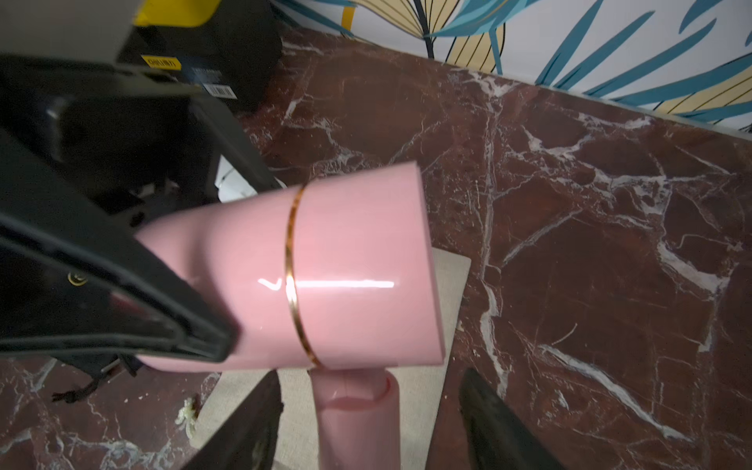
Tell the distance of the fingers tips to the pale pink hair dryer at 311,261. 51 mm
